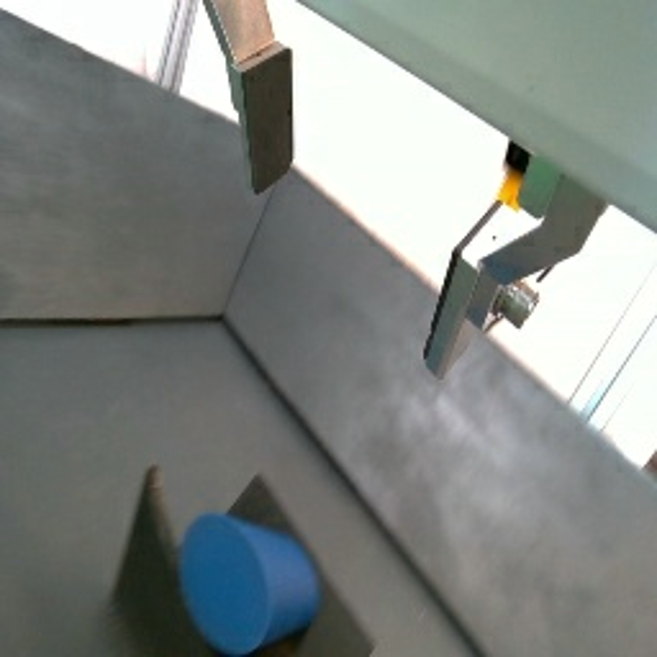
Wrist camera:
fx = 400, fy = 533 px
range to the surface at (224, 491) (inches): 13.0
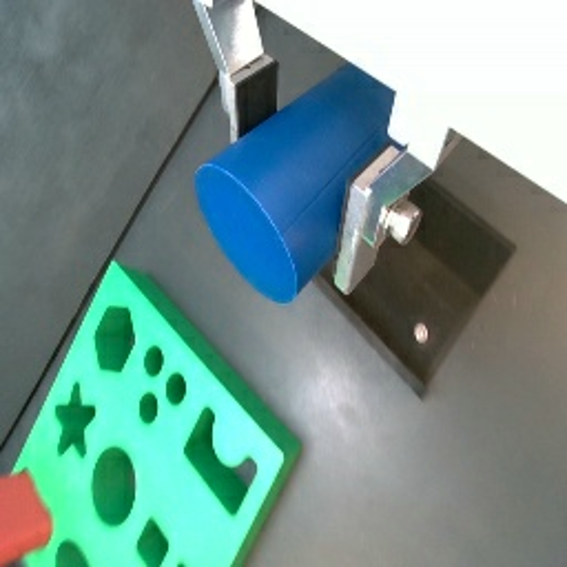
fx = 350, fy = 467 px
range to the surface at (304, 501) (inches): 12.0
